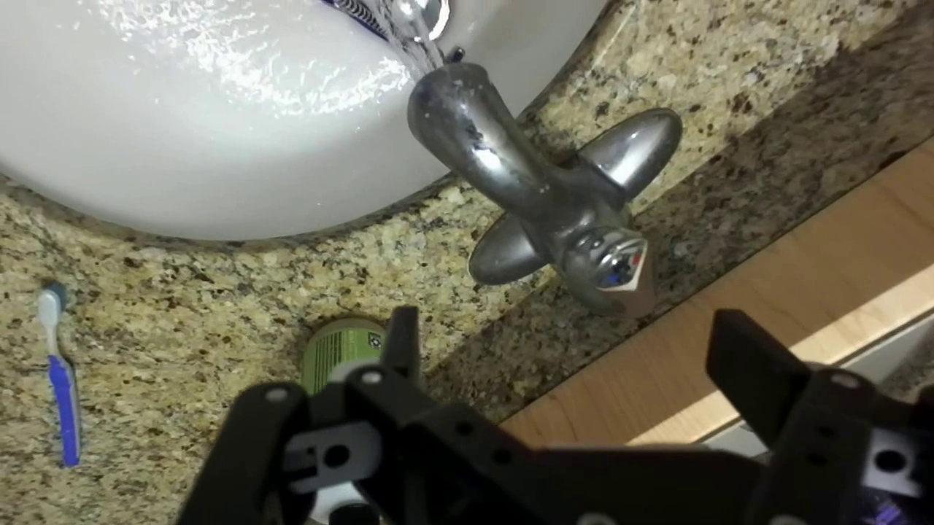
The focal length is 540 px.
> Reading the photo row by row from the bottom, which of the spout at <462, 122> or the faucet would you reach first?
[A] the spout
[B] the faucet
B
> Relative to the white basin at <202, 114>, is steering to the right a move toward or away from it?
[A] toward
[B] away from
B
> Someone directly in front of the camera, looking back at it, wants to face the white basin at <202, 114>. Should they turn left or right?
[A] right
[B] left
A
